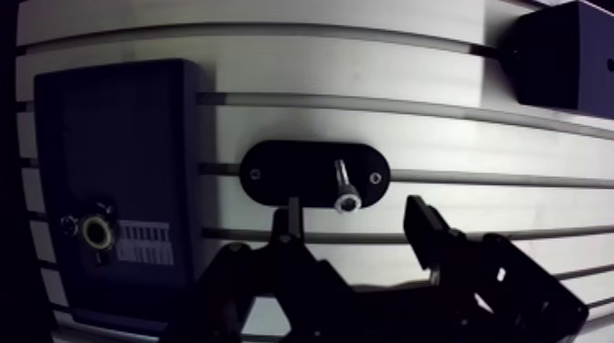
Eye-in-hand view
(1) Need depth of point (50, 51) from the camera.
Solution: 22.5cm
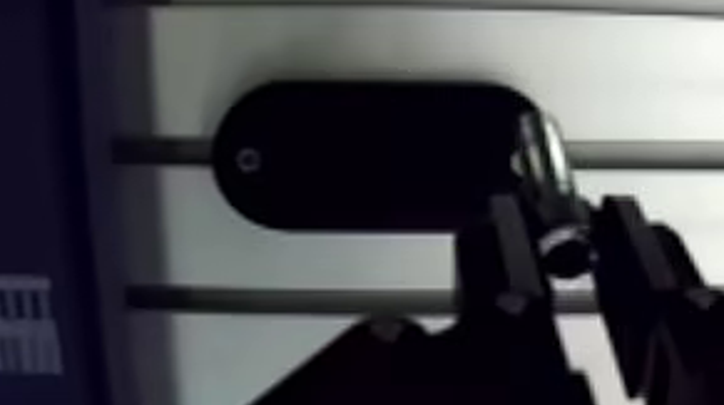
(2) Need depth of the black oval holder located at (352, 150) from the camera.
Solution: 27.9cm
